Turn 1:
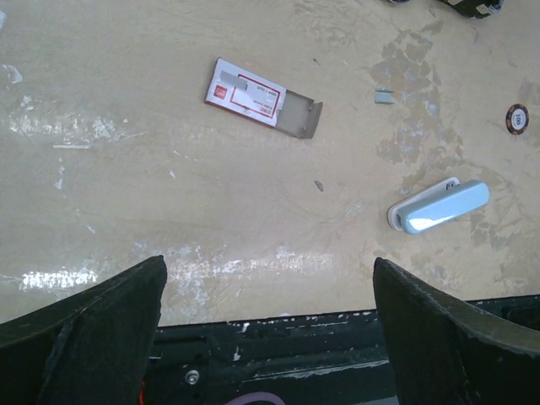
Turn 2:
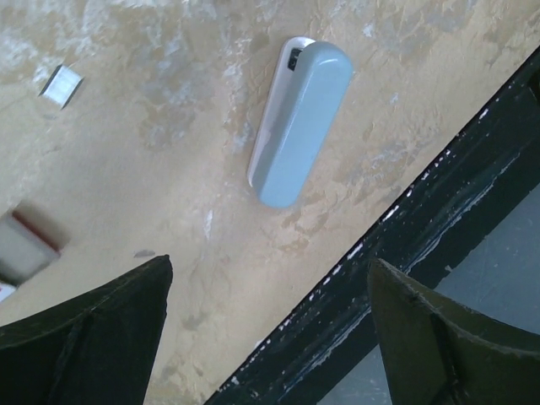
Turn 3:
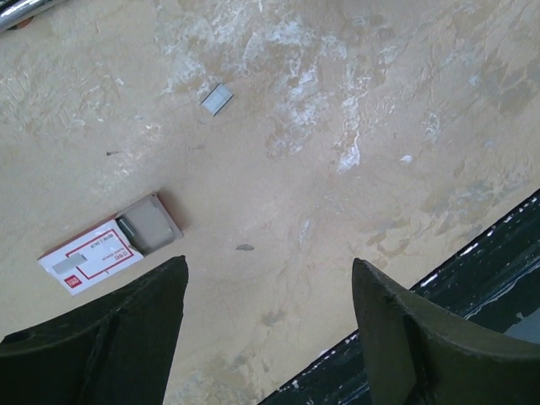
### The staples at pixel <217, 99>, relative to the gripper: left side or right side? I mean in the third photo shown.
From what I can see, left.

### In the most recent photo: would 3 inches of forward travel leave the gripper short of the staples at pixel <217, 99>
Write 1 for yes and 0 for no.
1

